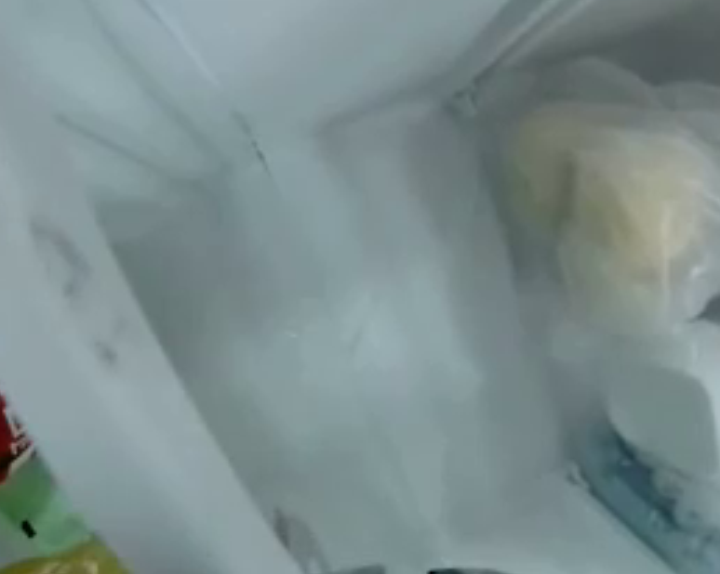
* **closer one (the white plastic food bag at <648, 227>, the surface at <540, 508>):** white plastic food bag at <648, 227>
* **estimated depth of the surface at <470, 282> (centimeters):** 35.8
* **the surface at <461, 199> distance to camera (centimeters):** 35.0
